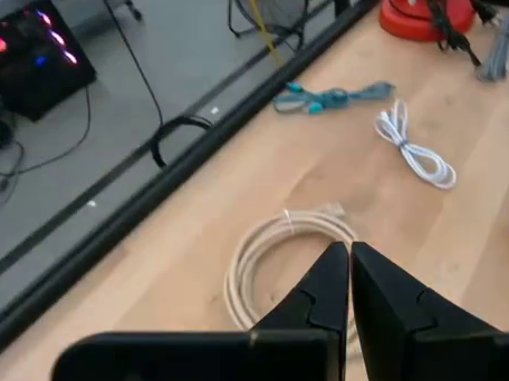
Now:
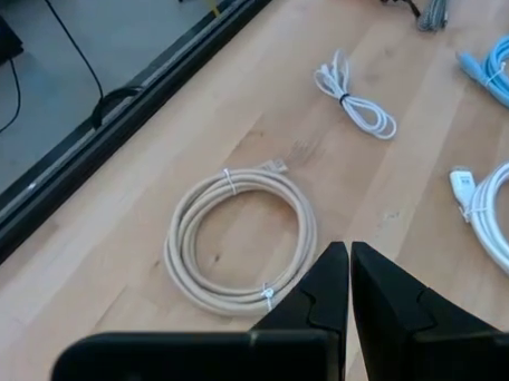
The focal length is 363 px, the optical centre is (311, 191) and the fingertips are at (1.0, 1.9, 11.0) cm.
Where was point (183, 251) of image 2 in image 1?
[241, 288]
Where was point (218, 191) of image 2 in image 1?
[277, 230]
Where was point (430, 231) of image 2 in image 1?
[491, 288]
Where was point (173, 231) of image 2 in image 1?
[233, 267]
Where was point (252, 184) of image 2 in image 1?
[311, 226]
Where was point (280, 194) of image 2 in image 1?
[338, 238]
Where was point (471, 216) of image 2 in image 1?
out of view
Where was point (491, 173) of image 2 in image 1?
out of view
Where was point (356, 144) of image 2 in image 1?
[415, 192]
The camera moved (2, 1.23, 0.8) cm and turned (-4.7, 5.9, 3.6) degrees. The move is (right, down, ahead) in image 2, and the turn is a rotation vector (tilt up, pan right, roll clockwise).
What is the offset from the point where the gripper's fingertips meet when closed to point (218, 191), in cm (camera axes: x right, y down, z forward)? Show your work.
In image 1: (277, 230)
Lens distortion: small
With the camera's turn undone = (277, 230) rotated by (4.7, -5.9, -3.6) degrees = (241, 204)
Parallax in x = 241 - 218 = 23 px
Pixels from centre = 241 - 311 = -70 px
Depth = (focal length × move right - pixels from centre × move ahead) / parallax = (363 × 2 - (-70) × 0.8) / 23 = (726 - (-56)) / 23 = 782 / 23 = 34.0 cm
Right of the camera = (x - centre x) × depth / focal length = (218 - 311) × 34.0 / 363 = -8.7 cm
Down from the camera = (y - centre y) × depth / focal length = (191 - 191) × 34.0 / 363 = 0.0 cm
Offset = (right, down, depth) - fingertips = (-8.7, 0.0, 34.0) - (1.0, 1.9, 11.0) = (-9.7, -1.9, 23.0) cm
Is that point where the fingertips would close? no
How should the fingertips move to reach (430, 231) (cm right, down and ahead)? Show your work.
In image 1: (491, 288)
Lens distortion: small, but the point shifts too little to triangulate reliably
Depth ≈ 30.8 cm
Right of the camera = (x - centre x) × depth / focal length = (430 - 311) × 30.8 / 363 = 10.1 cm
Down from the camera = (y - centre y) × depth / focal length = (231 - 191) × 30.8 / 363 = 3.4 cm
Offset = (right, down, depth) - fingertips = (10.1, 3.4, 30.8) - (1.0, 1.9, 11.0) = (9.1, 1.5, 19.8) cm
Is that point where the fingertips would close? no
